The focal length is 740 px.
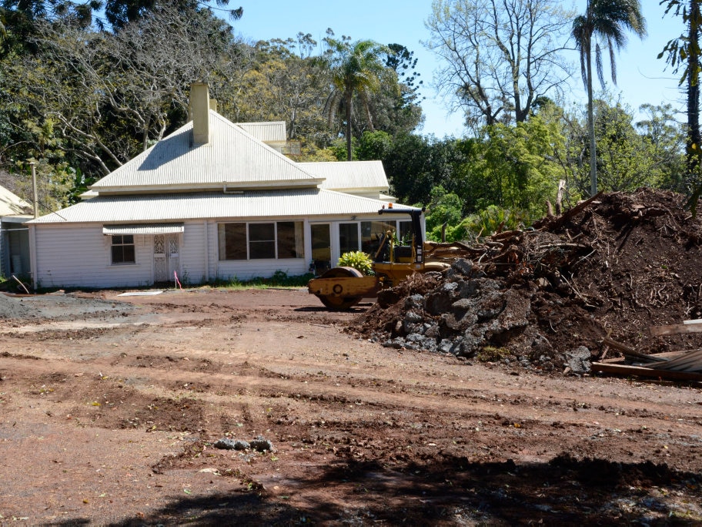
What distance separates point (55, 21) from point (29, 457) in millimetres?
40075

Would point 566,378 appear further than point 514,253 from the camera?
No

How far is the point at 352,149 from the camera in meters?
51.9

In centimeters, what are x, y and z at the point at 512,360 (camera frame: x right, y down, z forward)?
(269, 163, 1236)

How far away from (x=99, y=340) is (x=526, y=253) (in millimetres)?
8510

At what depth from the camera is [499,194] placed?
4314cm

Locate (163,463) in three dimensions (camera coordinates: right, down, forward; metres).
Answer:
(-1.72, 1.84, 6.85)

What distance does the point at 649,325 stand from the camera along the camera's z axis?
12.3m

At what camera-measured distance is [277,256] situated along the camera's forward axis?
96.6 feet

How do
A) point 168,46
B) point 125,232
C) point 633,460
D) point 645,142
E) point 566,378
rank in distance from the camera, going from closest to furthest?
point 633,460 → point 566,378 → point 125,232 → point 645,142 → point 168,46

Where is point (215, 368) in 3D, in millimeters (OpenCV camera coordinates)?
(-2122, 1652, 11709)

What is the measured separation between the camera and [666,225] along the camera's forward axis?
14.2 metres

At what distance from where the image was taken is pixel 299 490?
6051 mm

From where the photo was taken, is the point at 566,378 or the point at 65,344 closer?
the point at 566,378

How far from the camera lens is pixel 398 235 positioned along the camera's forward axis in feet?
90.7

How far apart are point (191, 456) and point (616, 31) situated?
98.6 ft

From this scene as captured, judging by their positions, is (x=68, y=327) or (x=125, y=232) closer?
(x=68, y=327)

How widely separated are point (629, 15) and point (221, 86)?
82.1ft

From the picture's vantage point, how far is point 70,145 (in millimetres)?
44377

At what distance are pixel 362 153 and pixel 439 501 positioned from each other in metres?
45.0

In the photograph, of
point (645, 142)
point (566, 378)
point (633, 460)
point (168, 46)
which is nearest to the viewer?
point (633, 460)

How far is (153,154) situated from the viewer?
108 feet

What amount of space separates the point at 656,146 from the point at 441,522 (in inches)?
1269
